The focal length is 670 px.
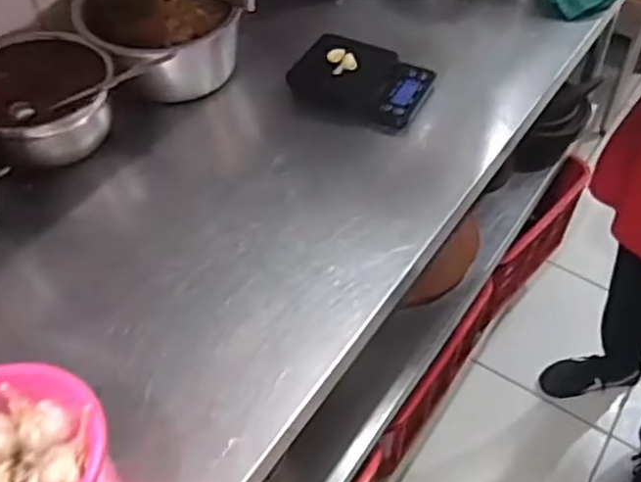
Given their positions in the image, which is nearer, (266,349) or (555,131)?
(266,349)

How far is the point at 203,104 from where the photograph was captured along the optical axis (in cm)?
104.6

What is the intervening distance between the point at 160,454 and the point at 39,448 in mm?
139

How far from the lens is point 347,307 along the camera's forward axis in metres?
0.760

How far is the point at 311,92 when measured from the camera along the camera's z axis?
98.7 centimetres

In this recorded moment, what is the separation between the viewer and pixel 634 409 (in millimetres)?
1497

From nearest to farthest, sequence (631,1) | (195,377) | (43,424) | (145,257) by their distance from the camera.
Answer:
(43,424), (195,377), (145,257), (631,1)

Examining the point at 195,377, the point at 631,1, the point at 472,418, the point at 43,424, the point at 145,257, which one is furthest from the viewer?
the point at 631,1

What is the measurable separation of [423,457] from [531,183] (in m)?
0.647

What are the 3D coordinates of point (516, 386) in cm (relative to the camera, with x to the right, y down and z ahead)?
(45.7, 33.8, 149.7)

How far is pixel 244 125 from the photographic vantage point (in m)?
1.099

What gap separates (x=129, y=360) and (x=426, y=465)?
3.038 feet

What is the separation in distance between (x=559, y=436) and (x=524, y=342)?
243 millimetres

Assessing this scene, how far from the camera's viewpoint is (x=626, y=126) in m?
1.082

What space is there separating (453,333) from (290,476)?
1.289 feet

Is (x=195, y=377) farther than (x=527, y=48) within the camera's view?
No

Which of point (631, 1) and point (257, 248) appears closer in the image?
point (257, 248)

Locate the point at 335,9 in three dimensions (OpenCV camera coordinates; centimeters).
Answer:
(3.1, -40.1, 118.1)

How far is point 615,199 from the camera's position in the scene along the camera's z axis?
1120mm

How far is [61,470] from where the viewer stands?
52.4 cm

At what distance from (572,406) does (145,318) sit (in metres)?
1.149

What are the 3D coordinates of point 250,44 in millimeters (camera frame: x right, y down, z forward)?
(-114, -332, 1172)

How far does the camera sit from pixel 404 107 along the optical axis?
3.117 ft
